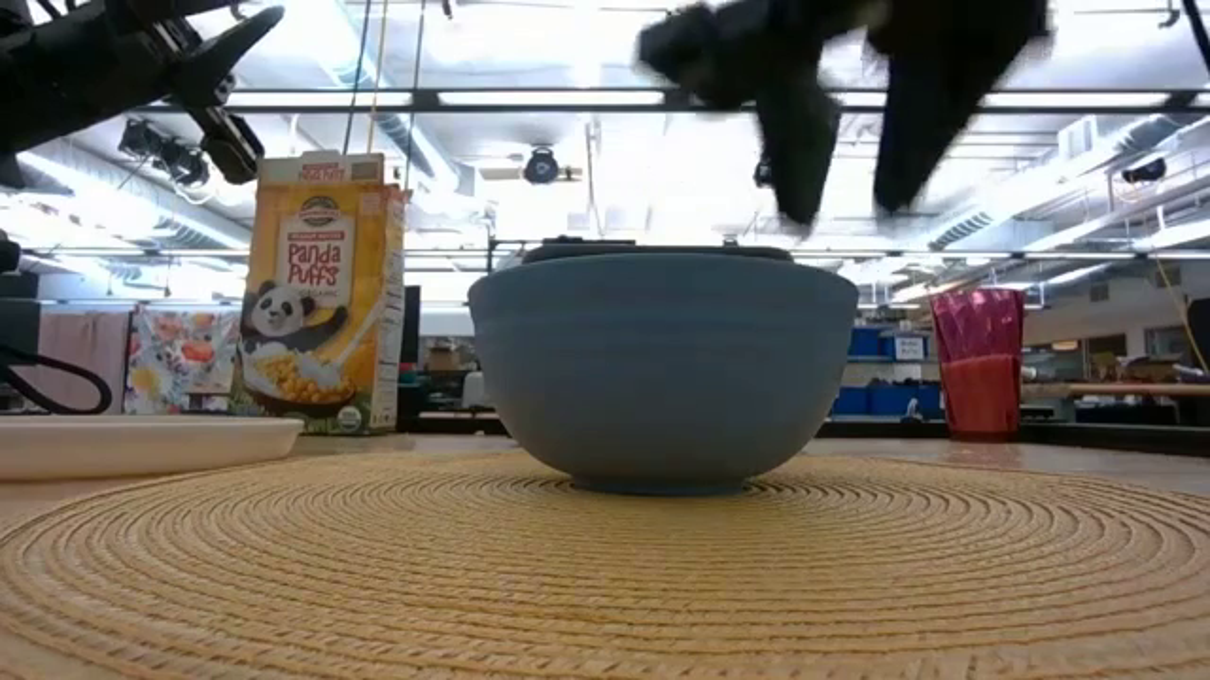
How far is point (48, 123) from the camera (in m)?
0.38
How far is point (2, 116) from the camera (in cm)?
36.7
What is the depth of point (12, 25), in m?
0.39
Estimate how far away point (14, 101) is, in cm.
36.4
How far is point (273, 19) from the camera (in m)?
0.39
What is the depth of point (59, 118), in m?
0.38
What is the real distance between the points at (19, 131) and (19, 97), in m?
0.02
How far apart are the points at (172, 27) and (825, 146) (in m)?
0.46
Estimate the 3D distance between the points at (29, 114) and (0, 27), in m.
0.07
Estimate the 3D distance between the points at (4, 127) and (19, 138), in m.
0.01
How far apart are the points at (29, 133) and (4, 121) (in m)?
0.01
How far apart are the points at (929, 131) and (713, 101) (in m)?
0.13
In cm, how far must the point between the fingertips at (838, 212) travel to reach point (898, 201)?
2.0
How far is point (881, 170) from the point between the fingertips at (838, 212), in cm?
2.0
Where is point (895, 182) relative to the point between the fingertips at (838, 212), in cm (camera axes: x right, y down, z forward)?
1.0, -0.5, -1.9
